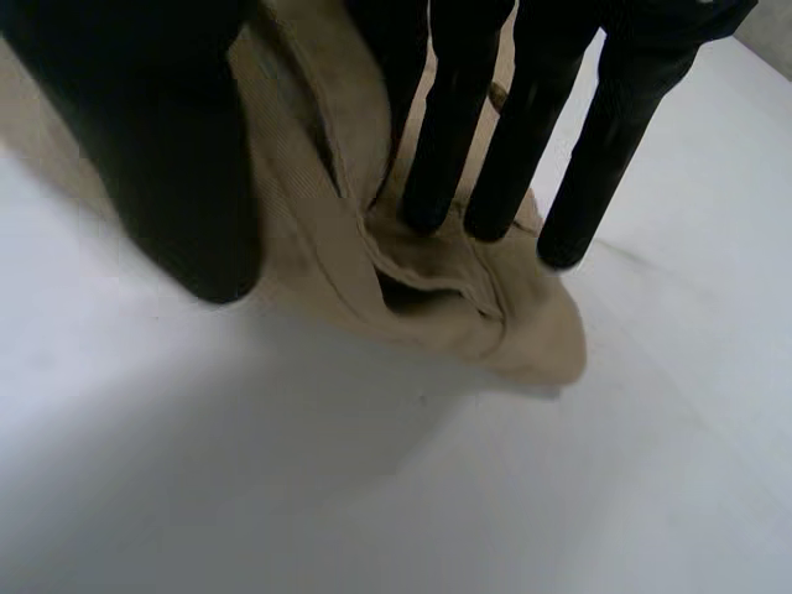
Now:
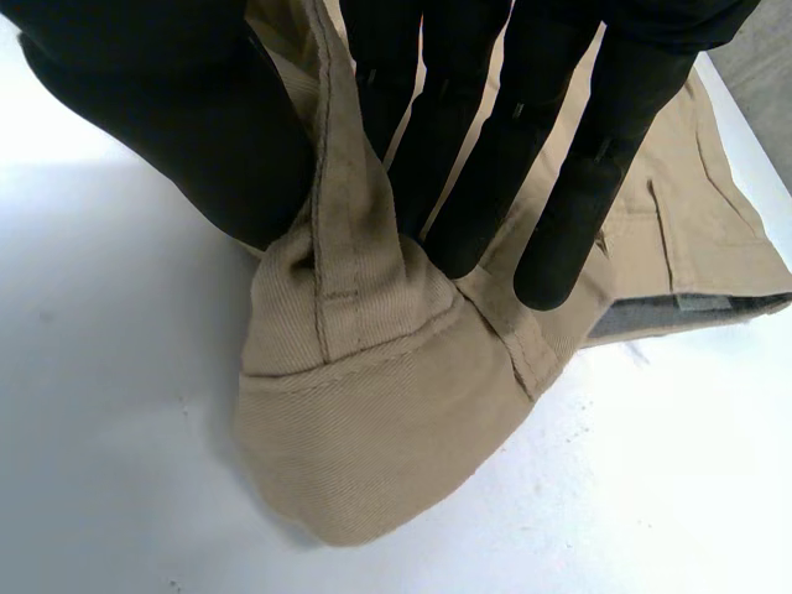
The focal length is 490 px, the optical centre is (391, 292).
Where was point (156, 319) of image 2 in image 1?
[140, 352]
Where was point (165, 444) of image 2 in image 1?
[173, 458]
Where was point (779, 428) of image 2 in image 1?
out of view
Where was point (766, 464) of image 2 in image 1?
out of view
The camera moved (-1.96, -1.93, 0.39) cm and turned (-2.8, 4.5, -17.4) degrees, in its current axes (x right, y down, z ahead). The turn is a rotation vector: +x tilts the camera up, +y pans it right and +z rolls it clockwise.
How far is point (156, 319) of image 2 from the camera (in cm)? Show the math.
Same point in image 1: (140, 352)
Lens distortion: small
With the camera's turn undone = (140, 352) rotated by (2.8, -4.5, 17.4) degrees = (87, 243)
Disparity in y = 243 − 319 = -76 px
Pixels from centre = 243 − 292 = -49 px
Depth = (focal length × move down − pixels from centre × move ahead) / disparity = (490 × (-1.93) − (-49) × 0.39) / (-76) = (-945.7 − (-19.11)) / (-76) = -926.59 / (-76) = 12.2 cm
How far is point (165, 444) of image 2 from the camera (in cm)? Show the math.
Same point in image 1: (173, 458)
Lens distortion: small
With the camera's turn undone = (173, 458) rotated by (2.8, -4.5, 17.4) degrees = (91, 358)
Disparity in y = 358 − 444 = -86 px
Pixels from centre = 358 − 292 = 66 px
Depth = (focal length × move down − pixels from centre × move ahead) / disparity = (490 × (-1.93) − 66 × 0.39) / (-86) = (-945.7 − 25.74) / (-86) = -971.44 / (-86) = 11.3 cm
